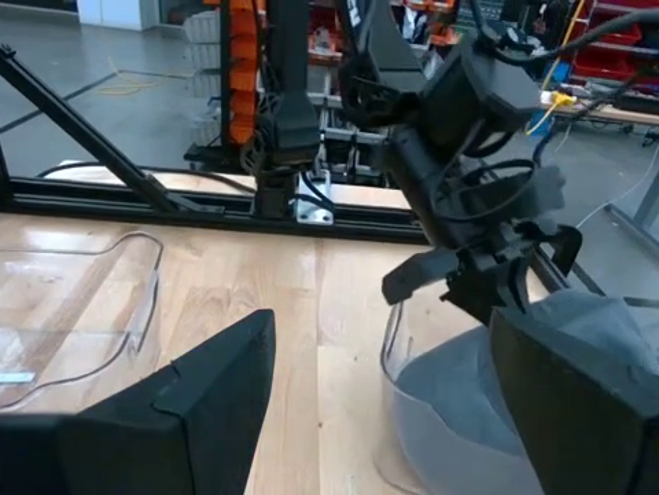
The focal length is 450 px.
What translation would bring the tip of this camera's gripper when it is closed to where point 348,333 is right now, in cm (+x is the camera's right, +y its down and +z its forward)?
(0.7, 7.0, 35.1)

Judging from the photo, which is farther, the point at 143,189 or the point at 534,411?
the point at 143,189

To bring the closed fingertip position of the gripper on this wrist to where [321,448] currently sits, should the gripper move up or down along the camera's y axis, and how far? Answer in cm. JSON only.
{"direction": "down", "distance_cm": 13.8}

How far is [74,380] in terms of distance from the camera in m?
0.374

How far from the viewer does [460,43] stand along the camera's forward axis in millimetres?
321

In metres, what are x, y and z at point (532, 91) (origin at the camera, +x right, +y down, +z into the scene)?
(0.146, -0.113, 0.316)

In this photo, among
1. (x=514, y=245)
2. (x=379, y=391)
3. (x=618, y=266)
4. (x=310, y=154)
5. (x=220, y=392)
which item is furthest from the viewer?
(x=618, y=266)

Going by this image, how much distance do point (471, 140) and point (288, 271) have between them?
0.941 feet

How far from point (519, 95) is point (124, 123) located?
3.402m

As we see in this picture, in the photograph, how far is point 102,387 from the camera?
371 millimetres

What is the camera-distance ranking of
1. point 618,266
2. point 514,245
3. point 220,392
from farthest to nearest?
1. point 618,266
2. point 514,245
3. point 220,392

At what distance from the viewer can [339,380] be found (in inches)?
15.94

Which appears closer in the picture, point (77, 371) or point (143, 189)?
point (77, 371)

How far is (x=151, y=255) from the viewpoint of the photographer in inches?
21.19

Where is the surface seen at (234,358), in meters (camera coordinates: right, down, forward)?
(-0.017, 0.019, 0.077)

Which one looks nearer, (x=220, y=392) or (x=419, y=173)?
(x=220, y=392)

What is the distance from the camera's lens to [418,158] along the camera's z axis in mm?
357

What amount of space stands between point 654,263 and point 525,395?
293.2 cm

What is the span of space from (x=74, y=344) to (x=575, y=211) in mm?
3128

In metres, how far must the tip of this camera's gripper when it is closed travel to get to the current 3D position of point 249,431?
0.040

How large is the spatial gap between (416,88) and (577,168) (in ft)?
12.488

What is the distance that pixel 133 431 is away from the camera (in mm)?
49

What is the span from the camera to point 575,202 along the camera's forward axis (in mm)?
3002

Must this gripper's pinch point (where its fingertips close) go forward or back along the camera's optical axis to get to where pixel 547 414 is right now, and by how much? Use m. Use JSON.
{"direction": "back", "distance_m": 0.029}

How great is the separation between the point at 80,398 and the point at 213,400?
1.179ft

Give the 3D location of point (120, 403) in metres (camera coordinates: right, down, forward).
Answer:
(-0.029, 0.022, 0.062)

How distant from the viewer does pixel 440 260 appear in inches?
12.54
